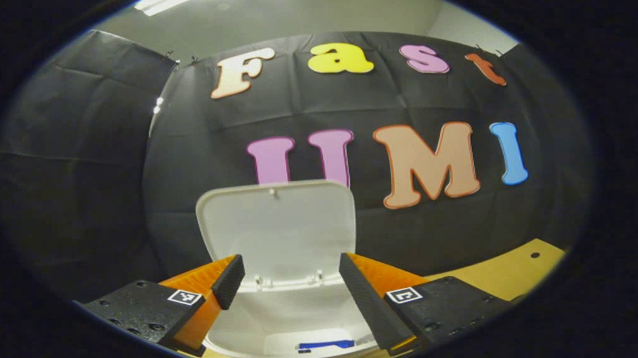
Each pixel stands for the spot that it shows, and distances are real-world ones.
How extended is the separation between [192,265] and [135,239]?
277 millimetres

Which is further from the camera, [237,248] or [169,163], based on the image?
[169,163]

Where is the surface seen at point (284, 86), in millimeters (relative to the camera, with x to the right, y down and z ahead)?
(-108, -355, 590)

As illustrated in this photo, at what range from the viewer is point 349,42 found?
1.915ft

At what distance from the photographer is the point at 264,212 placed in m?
0.228

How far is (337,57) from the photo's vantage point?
1.899 ft

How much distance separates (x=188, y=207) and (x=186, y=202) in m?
0.022

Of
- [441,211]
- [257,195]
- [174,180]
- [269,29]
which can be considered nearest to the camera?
[257,195]

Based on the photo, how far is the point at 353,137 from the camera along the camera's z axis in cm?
55.0

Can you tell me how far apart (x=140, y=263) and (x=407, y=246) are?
1.009m

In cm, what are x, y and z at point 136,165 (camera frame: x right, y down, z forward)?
(-72.3, -5.8, 53.9)

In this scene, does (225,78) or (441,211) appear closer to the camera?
(441,211)

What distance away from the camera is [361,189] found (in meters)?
0.560

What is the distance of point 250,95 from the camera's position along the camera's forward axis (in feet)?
1.989

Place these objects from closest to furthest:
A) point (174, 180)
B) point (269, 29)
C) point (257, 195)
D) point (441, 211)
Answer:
point (257, 195), point (441, 211), point (174, 180), point (269, 29)

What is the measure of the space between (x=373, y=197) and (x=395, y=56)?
1.877ft

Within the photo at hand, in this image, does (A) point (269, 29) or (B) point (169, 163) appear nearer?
(B) point (169, 163)

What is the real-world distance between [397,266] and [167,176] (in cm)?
92.3

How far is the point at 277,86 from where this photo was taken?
59.4 cm

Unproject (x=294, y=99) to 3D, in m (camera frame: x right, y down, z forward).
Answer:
(-0.073, -0.289, 0.582)

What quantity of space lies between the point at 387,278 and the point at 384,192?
473mm

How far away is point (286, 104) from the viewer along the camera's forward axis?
0.585 m

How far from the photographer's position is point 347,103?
0.556 metres
